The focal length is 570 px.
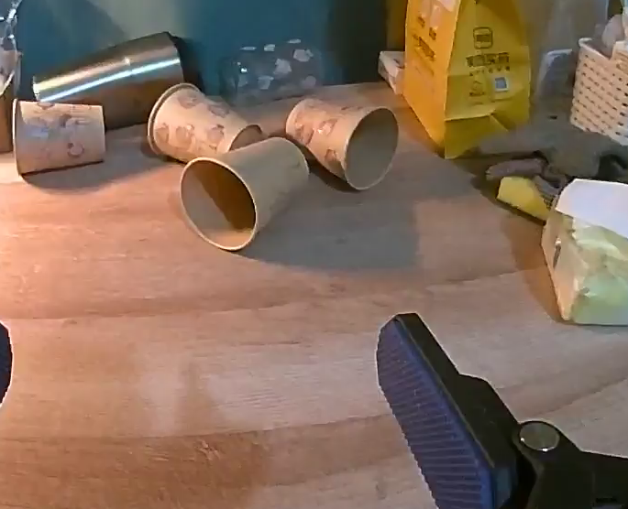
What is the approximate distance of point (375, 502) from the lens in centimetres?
26.9

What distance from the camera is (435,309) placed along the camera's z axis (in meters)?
0.376

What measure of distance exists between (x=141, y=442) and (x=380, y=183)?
304mm

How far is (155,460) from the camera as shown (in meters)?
0.277

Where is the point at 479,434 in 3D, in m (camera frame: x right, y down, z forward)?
(0.027, 0.029, 0.084)

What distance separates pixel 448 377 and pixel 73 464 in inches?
9.50

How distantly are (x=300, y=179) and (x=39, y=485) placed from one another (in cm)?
28.9

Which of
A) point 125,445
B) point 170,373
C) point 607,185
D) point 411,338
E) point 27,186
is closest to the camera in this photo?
point 411,338

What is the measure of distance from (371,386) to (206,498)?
114 millimetres

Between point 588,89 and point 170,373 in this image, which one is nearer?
point 170,373

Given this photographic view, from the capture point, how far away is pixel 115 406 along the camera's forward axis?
300 mm

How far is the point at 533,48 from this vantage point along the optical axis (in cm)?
50.6

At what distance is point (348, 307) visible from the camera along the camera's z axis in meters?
0.377

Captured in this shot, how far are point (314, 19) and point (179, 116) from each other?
0.242 m

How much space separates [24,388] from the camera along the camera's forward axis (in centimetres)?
29.9

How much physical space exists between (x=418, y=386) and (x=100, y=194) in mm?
416

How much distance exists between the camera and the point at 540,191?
17.09 inches

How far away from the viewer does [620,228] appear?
34.2 centimetres

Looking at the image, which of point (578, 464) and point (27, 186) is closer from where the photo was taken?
point (578, 464)

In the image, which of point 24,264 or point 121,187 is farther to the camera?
point 121,187

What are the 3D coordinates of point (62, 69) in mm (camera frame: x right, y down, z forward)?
(-250, -185, 507)

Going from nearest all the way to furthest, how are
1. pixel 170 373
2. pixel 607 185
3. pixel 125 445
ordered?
pixel 125 445 → pixel 170 373 → pixel 607 185

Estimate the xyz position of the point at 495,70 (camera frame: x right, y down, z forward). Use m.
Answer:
(0.171, -0.159, 0.480)
